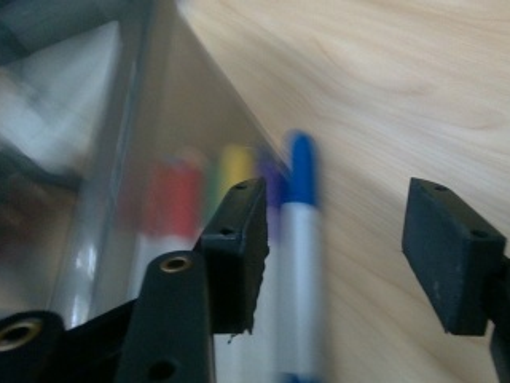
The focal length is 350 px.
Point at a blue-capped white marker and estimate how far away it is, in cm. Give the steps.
Location: (302, 321)
Edges: (281, 256), (319, 256)
Size in pixels = 319 − 281 = 38 px
Real size ≈ 1.9 cm
Distance = focal length × real size / size in pixels = 350 × 1.9 / 38 = 17.5 cm
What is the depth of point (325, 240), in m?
0.187
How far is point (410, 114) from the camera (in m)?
0.193
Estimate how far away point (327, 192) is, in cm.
19.6
